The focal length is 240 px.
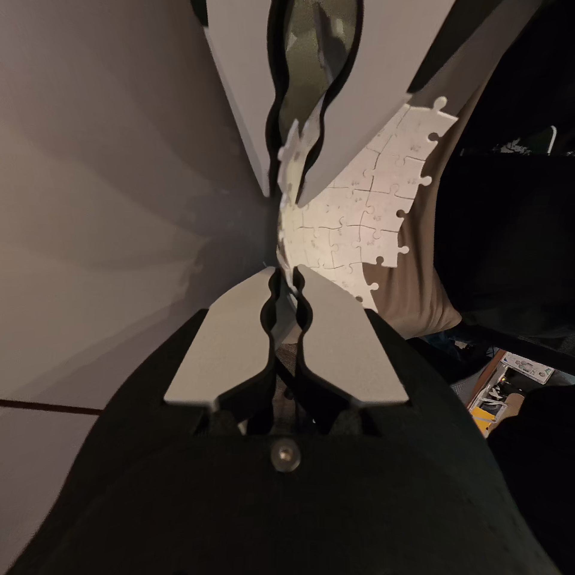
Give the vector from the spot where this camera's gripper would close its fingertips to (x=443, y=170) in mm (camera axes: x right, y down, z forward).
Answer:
(171, -118, 122)

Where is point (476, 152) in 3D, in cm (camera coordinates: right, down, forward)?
(18.6, -13.2, 23.7)

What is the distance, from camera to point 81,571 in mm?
36

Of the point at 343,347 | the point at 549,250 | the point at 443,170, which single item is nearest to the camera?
the point at 343,347

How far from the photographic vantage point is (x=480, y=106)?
23.7 cm

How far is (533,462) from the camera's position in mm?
199

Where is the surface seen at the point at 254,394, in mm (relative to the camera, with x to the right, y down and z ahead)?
(-9, 31, 69)

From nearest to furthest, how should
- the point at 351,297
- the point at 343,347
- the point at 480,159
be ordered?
the point at 343,347 → the point at 351,297 → the point at 480,159

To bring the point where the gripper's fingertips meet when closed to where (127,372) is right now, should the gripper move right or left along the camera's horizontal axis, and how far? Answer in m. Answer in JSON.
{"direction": "left", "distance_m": 0.096}

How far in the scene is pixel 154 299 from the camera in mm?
135

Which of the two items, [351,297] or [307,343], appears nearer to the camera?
[307,343]

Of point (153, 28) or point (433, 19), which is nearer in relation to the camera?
point (433, 19)

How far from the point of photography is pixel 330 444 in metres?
0.05

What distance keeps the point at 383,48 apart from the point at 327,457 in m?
0.10

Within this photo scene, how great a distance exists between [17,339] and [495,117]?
0.38m

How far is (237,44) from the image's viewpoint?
0.07 metres

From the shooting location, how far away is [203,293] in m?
0.15

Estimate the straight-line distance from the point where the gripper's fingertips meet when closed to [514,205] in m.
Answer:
0.23

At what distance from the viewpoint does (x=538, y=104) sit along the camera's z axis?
20.1 cm

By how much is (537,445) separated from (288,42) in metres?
0.35

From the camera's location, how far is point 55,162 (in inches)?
3.67

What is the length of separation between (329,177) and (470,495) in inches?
4.21

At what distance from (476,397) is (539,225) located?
1.74 metres

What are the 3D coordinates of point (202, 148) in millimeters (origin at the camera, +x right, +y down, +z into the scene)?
(-41, -68, 118)

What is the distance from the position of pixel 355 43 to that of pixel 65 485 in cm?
12.9

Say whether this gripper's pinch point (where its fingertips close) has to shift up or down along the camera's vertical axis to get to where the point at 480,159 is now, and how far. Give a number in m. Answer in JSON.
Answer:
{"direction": "up", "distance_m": 0.114}

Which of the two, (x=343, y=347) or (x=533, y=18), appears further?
(x=533, y=18)
